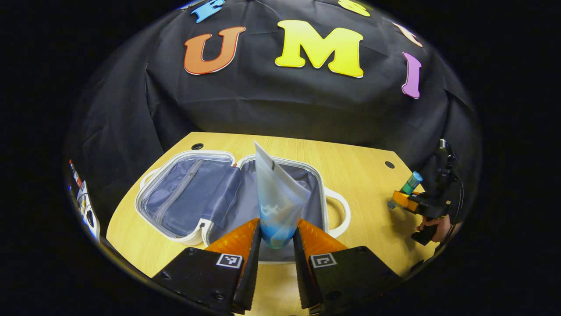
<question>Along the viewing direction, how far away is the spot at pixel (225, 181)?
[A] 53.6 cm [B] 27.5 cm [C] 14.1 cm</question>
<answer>B</answer>
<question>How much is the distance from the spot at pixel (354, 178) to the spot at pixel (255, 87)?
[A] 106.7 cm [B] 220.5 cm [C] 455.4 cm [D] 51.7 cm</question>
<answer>D</answer>
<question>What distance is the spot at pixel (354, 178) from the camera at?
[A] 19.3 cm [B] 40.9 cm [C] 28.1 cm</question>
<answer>B</answer>
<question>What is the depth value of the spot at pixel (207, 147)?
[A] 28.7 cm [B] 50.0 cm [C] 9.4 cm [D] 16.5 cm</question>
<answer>B</answer>
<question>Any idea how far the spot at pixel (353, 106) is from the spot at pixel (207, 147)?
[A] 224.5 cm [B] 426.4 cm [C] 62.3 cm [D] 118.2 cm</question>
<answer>C</answer>
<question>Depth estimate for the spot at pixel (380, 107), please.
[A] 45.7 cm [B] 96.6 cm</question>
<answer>A</answer>
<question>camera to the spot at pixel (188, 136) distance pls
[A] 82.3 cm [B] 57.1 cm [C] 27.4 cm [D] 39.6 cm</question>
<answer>B</answer>
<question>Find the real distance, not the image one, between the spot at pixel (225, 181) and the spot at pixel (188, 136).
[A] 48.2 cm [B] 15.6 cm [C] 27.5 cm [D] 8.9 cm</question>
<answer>A</answer>
